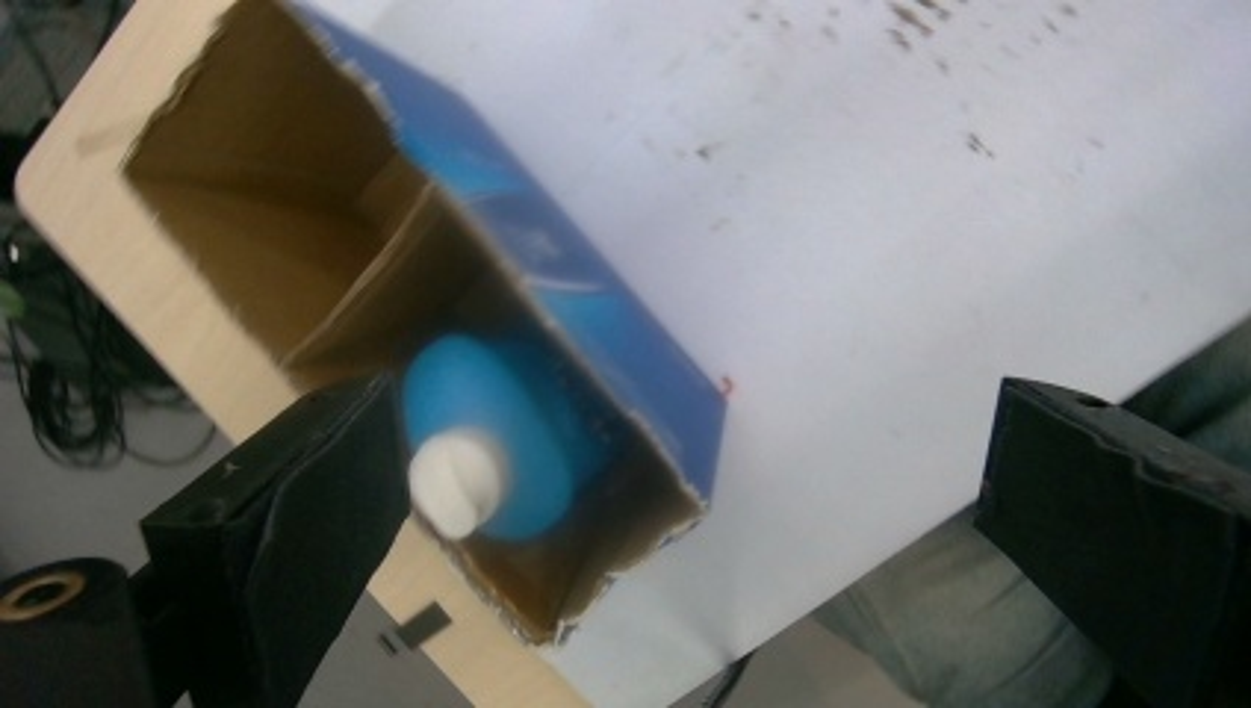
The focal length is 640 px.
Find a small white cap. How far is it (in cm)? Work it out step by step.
Position in the image: (452, 485)
Edges: (423, 513), (492, 444)
Apparent size = √((492 - 423)² + (513 - 444)²) = 98 px
Real size ≈ 3.0 cm
Distance = focal length × real size / apparent size = 640 × 3.0 / 98 = 19.6 cm
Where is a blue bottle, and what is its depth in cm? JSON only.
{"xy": [503, 435], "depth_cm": 22.3}
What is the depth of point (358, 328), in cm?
27.7
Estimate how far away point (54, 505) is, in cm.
135.6
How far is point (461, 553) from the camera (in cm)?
25.4
